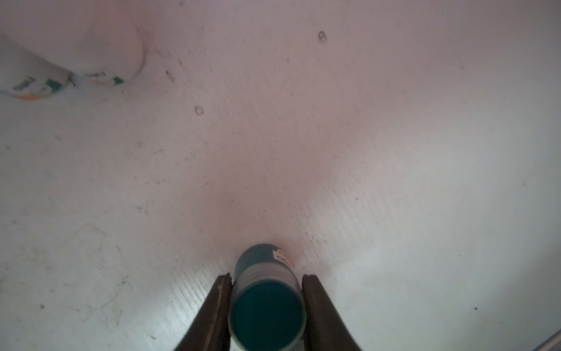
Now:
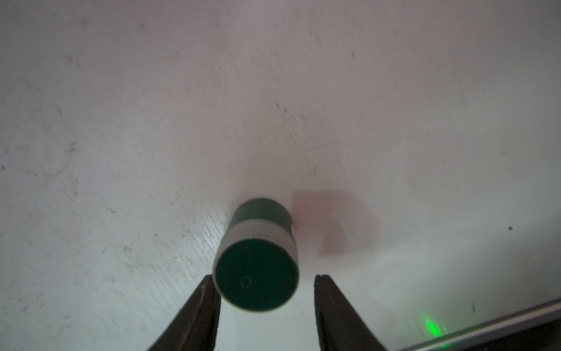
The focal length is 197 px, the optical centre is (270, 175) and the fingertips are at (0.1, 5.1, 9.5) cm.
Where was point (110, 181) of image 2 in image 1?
[156, 308]
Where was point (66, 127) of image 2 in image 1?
[122, 263]
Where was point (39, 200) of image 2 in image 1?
[73, 336]
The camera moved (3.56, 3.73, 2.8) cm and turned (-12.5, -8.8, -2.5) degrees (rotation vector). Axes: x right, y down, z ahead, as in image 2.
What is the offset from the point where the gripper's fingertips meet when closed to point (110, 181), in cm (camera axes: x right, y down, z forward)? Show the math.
Same point in image 1: (156, 308)
Lens distortion: small
With the camera's turn undone = (156, 308) rotated by (12.5, 8.8, 2.5) degrees = (199, 243)
Parallax in x = 199 − 110 = 89 px
Pixels from centre = 199 − 270 = -71 px
Depth = (focal length × move right − pixels from centre × move ahead) ÷ parallax = (197 × 3.56 − (-71) × 2.8) ÷ 89 = (701.32 − (-198.8)) ÷ 89 = 900.12 ÷ 89 = 10.1 cm
Right of the camera = (x − centre x) × depth ÷ focal length = (110 − 270) × 10.1 ÷ 197 = -8.2 cm
Down from the camera = (y − centre y) × depth ÷ focal length = (181 − 175) × 10.1 ÷ 197 = 0.3 cm
From the fingertips = (right, down, depth) − fingertips = (-8.2, 0.3, 10.1) − (0.1, 5.1, 9.5) = (-8.3, -4.8, 0.6) cm
Between the fingers? no
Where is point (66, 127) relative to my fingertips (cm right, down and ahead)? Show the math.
Same point in image 1: (122, 263)
Lens distortion: small
With the camera's turn undone = (122, 263) rotated by (12.5, 8.8, 2.5) degrees = (170, 205)
Parallax in x = 170 − 66 = 104 px
Pixels from centre = 170 − 270 = -100 px
Depth = (focal length × move right − pixels from centre × move ahead) ÷ parallax = (197 × 3.56 − (-100) × 2.8) ÷ 104 = (701.32 − (-280)) ÷ 104 = 981.32 ÷ 104 = 9.4 cm
Right of the camera ≈ -9.8 cm
Down from the camera ≈ -2.1 cm
From the fingertips = (right, down, depth) − fingertips = (-9.8, -2.1, 9.4) − (0.1, 5.1, 9.5) = (-9.9, -7.2, -0.1) cm
Between the fingers? no
